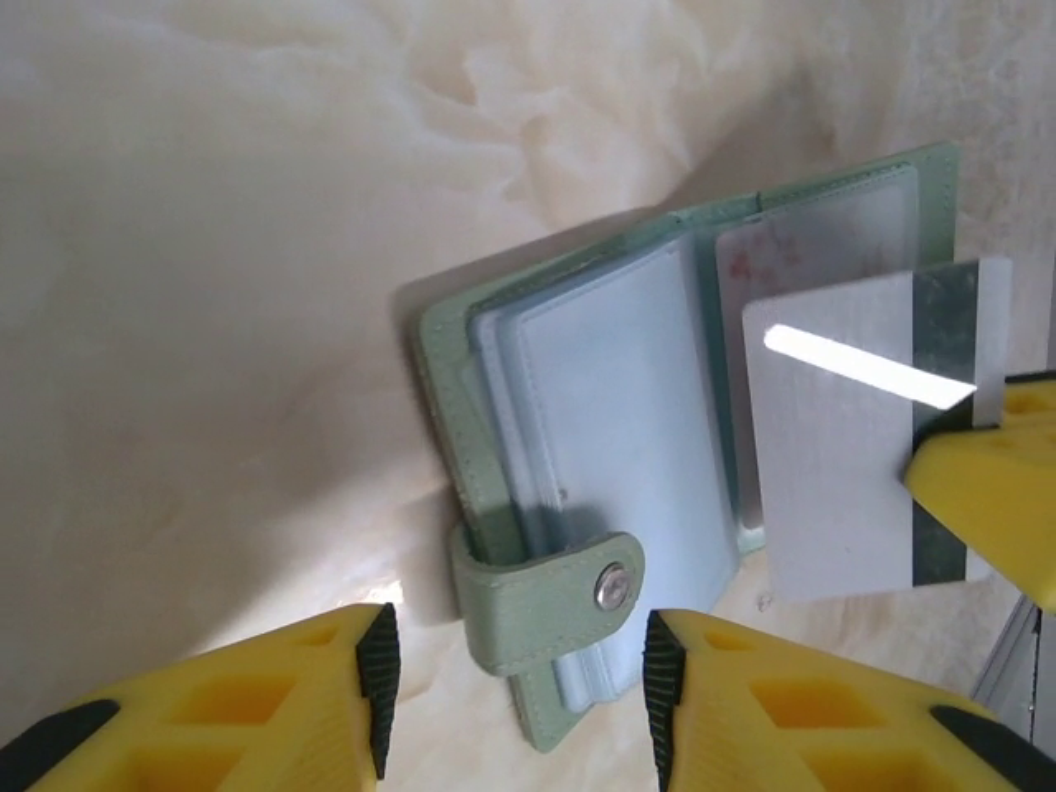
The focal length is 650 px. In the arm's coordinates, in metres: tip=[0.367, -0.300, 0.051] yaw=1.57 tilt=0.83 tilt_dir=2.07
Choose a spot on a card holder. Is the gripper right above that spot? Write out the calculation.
Card holder: pixel (603, 479)
Where the gripper would land: (395, 577)
Gap right in the image ≈ 0.042 m
Gap up in the image ≈ 0.014 m
Image right, in the arm's axes = (cos(yaw), sin(yaw)) = (cos(1.57), sin(1.57)) = (0.001, 1.000)
Image up, in the arm's axes = (-sin(yaw), cos(yaw)) = (-1.000, 0.001)
Move = gap right · image right + gap up · image up = 0.042 · (0.001, 1.000) + 0.014 · (-1.000, 0.001) = (-0.014, 0.042) m
New position = tip + move = (0.367, -0.300) + (-0.014, 0.042) = (0.353, -0.258) m
Distance to move = √((-0.014)² + 0.042²) = 0.044 m
Lined up (within 0.02 m)? 0.044 ≥ 0.02, so no
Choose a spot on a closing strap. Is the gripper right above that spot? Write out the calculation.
Closing strap: pixel (553, 598)
Where the gripper would land: (395, 577)
Gap right in the image ≈ 0.023 m
Gap up in the image ≈ -0.005 m
Image right, in the arm's axes = (cos(yaw), sin(yaw)) = (cos(1.57), sin(1.57)) = (0.001, 1.000)
Image up, in the arm's axes = (-sin(yaw), cos(yaw)) = (-1.000, 0.001)
Move = gap right · image right + gap up · image up = 0.023 · (0.001, 1.000) + (-0.005) · (-1.000, 0.001) = (0.005, 0.023) m
New position = tip + move = (0.367, -0.300) + (0.005, 0.023) = (0.372, -0.277) m
Distance to move = √(0.005² + 0.023²) = 0.024 m
Lined up (within 0.02 m)? 0.024 ≥ 0.02, so no
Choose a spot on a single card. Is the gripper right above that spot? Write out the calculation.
Single card: pixel (842, 446)
Where the gripper would land: (395, 577)
Gap right in the image ≈ 0.098 m
Gap up in the image ≈ 0.018 m
Image right, in the arm's axes = (cos(yaw), sin(yaw)) = (cos(1.57), sin(1.57)) = (0.001, 1.000)
Image up, in the arm's axes = (-sin(yaw), cos(yaw)) = (-1.000, 0.001)
Move = gap right · image right + gap up · image up = 0.098 · (0.001, 1.000) + 0.018 · (-1.000, 0.001) = (-0.018, 0.098) m
New position = tip + move = (0.367, -0.300) + (-0.018, 0.098) = (0.349, -0.202) m
Distance to move = √((-0.018)² + 0.098²) = 0.100 m
Lined up (within 0.02 m)? 0.100 ≥ 0.02, so no
